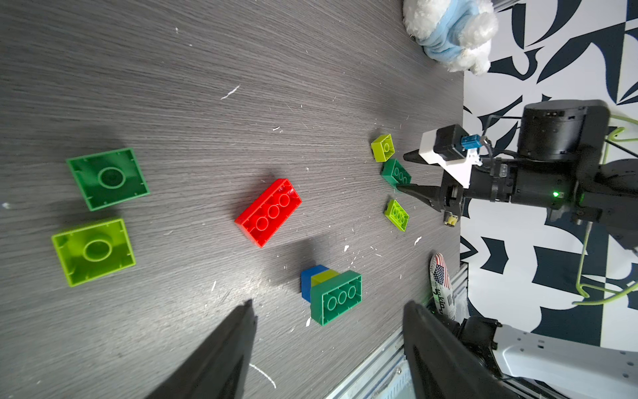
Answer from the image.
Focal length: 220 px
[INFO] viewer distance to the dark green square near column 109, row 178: 14.7 cm.
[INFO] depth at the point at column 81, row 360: 15.5 cm.
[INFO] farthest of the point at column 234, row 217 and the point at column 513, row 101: The point at column 513, row 101.
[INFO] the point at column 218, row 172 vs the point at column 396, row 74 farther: The point at column 396, row 74.
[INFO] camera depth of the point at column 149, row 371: 18.1 cm.
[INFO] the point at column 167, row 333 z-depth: 18.8 cm.
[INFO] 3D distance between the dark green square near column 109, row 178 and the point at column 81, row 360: 12.2 cm.
